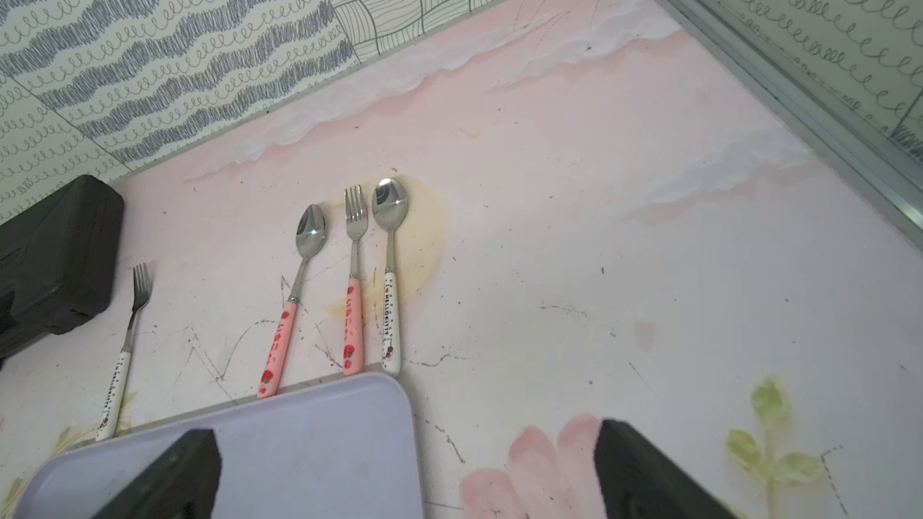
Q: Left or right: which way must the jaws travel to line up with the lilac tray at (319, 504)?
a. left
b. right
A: a
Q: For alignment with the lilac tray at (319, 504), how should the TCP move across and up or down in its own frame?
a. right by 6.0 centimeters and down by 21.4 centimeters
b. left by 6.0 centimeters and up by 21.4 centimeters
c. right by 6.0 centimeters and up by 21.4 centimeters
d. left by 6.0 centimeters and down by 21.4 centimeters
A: d
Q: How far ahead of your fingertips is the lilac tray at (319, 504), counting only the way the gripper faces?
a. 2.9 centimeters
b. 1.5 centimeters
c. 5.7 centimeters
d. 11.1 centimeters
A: d
